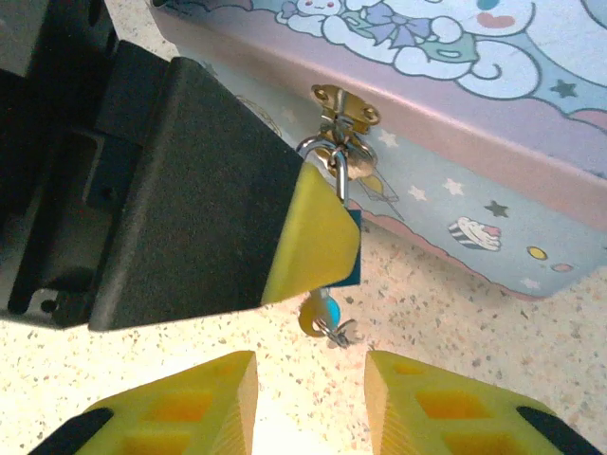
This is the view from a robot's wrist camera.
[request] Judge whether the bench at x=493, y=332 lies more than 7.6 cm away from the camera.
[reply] Yes.
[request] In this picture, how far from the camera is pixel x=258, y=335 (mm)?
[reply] 192 mm.
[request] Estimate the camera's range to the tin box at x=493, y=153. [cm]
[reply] 8.6 cm.
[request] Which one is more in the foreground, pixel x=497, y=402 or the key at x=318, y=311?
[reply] Pixel x=497, y=402.
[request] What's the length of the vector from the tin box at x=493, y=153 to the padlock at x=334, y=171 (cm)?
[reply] 5.2 cm.
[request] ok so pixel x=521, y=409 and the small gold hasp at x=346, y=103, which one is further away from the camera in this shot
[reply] The small gold hasp at x=346, y=103.
